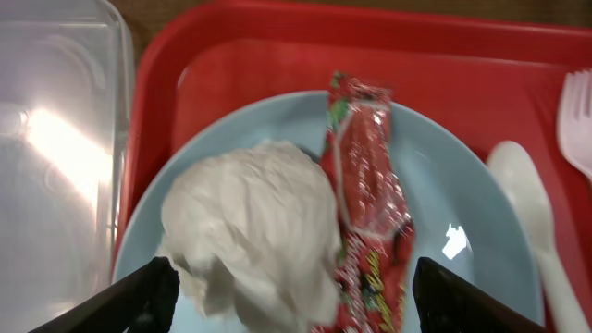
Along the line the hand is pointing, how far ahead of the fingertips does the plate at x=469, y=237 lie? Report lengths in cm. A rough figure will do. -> 5 cm.
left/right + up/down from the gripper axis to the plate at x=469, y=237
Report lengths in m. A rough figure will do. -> Right: 0.09 m, down: 0.03 m.
